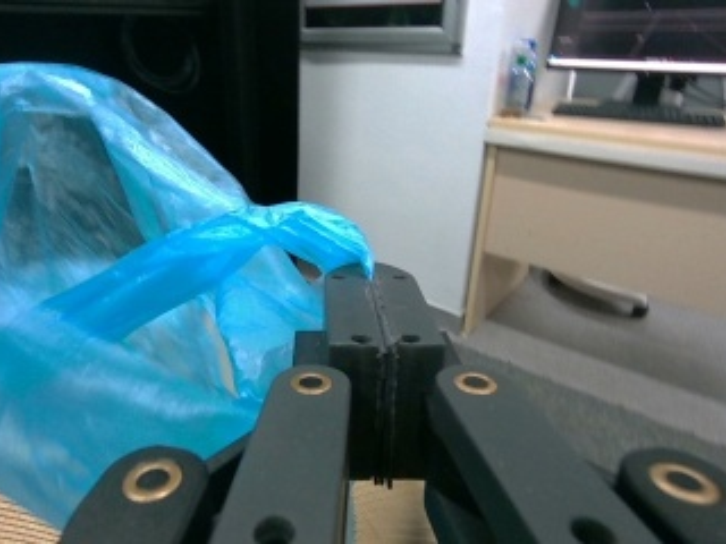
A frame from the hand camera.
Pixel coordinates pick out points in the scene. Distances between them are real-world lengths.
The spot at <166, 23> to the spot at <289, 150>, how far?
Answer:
roughly 50.1 cm
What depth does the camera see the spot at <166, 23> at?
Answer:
About 137.5 cm from the camera.
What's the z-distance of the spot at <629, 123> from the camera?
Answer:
Looks like 141.7 cm.
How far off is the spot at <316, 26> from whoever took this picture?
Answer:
Roughly 160.0 cm from the viewpoint.
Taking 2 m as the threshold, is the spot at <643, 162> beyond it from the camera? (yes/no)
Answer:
No.
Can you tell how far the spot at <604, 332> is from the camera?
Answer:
The spot at <604, 332> sits about 176.7 cm away.
